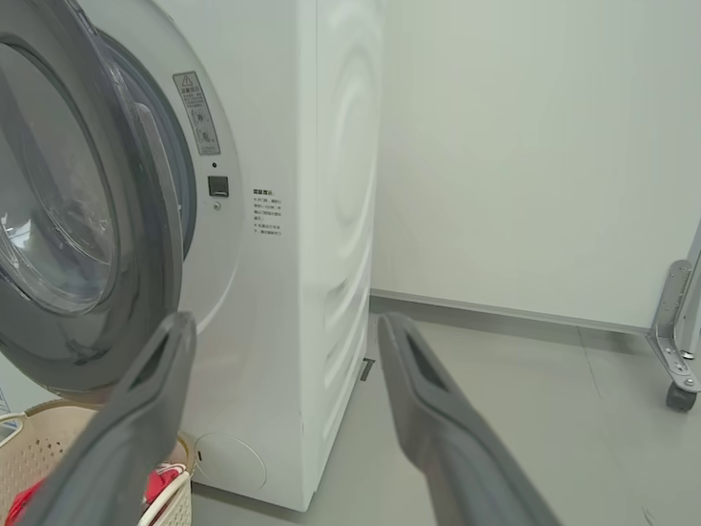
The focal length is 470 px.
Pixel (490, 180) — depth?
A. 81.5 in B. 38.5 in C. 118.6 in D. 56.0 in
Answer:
B. 38.5 in
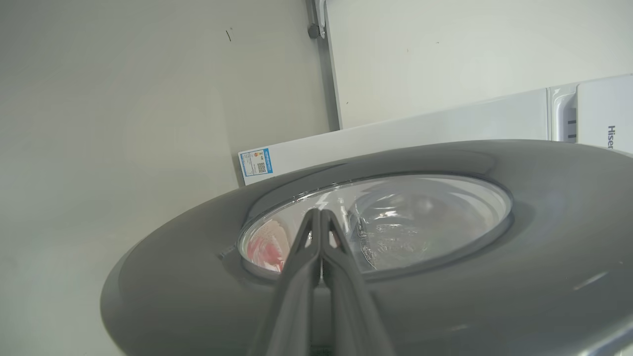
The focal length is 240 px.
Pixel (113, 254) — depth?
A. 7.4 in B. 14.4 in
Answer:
B. 14.4 in
